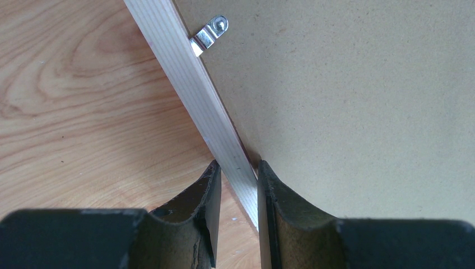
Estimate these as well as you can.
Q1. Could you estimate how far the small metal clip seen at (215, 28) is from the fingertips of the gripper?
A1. about 0.078 m

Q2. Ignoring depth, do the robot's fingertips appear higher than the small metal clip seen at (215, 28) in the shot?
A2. no

